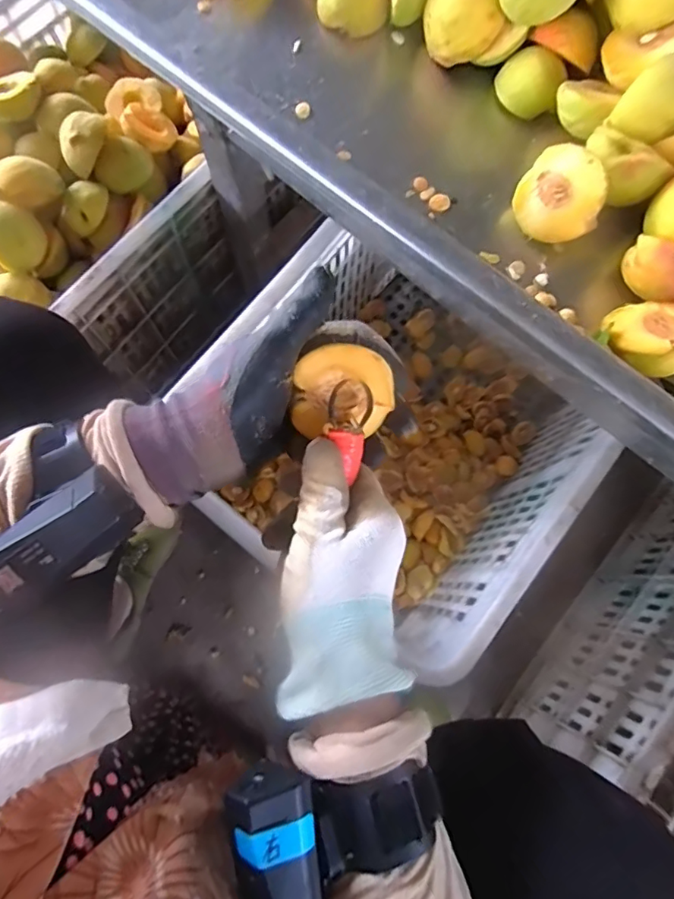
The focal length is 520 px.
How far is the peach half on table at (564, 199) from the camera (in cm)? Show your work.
Opposite edges: (559, 143), (559, 244)
Physical size: about 7.4 cm
Apparent size = 244 - 143 = 101 px
Distance = focal length * physical size / apparent size = 520 * 7.4 / 101 = 38.1 cm
